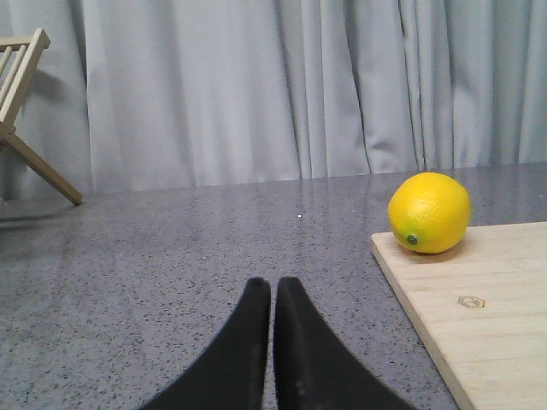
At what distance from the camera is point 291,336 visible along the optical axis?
0.09 m

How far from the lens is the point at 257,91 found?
2.336 feet

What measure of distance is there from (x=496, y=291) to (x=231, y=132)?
515mm

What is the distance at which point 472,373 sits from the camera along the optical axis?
0.747 feet

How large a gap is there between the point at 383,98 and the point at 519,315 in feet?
1.62

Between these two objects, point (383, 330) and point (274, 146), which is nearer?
point (383, 330)

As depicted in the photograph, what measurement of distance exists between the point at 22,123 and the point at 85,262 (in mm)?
381

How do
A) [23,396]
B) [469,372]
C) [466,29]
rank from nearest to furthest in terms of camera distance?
[469,372], [23,396], [466,29]

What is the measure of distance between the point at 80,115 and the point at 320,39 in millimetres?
420

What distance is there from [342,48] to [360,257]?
404 millimetres

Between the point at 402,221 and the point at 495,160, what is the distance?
19.34 inches

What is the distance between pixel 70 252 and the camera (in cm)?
49.3

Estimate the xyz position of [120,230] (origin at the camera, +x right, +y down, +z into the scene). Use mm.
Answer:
(-201, 56, 556)

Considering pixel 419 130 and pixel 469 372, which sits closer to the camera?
pixel 469 372

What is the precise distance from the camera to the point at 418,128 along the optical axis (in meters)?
0.72

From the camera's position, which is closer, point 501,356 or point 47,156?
point 501,356

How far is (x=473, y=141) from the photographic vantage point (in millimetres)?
728

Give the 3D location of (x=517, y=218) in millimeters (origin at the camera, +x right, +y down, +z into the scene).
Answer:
(281, 35, 491)

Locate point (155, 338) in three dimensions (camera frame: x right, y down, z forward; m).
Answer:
(-0.087, 0.111, 0.313)

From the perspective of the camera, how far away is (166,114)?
0.71 m

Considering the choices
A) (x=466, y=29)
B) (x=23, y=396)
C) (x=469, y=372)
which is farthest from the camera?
(x=466, y=29)

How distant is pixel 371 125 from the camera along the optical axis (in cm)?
73.2

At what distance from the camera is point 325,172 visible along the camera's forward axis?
74.2 centimetres
